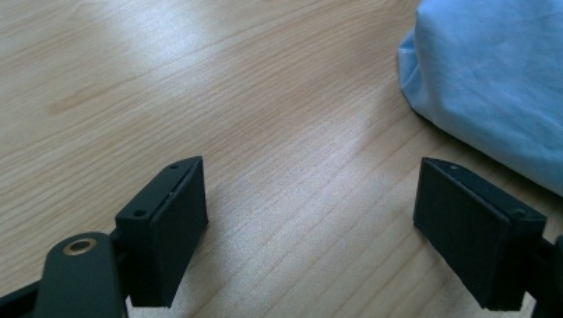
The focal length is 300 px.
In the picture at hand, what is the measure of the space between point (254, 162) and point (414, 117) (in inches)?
2.64

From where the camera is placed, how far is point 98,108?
0.127m

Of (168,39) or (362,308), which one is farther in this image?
(168,39)

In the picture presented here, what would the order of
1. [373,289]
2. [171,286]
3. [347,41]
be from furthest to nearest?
[347,41]
[373,289]
[171,286]

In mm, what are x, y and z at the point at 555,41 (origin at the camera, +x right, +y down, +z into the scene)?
(76, -33, 83)

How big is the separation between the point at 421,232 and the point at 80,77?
0.505 ft

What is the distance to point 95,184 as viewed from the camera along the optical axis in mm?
110

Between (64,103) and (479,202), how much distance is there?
15.3cm

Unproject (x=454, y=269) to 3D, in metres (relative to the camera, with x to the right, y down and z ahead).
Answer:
(0.043, 0.028, 0.074)

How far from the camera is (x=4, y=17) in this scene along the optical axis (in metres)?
0.157

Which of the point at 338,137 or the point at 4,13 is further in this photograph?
the point at 4,13

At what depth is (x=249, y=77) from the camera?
13.4cm

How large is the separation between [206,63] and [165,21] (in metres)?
0.039

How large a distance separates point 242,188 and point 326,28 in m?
0.094

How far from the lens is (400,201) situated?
10.5 cm

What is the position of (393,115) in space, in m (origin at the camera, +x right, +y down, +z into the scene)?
(0.045, -0.018, 0.123)

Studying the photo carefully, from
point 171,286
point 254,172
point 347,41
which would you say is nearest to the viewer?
point 171,286

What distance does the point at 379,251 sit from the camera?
97 mm

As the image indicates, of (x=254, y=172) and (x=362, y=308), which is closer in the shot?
(x=362, y=308)

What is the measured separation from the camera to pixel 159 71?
13.7 cm

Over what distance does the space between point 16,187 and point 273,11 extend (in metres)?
0.136

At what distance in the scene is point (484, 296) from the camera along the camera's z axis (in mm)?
66

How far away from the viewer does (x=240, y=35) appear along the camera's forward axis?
14.9 cm
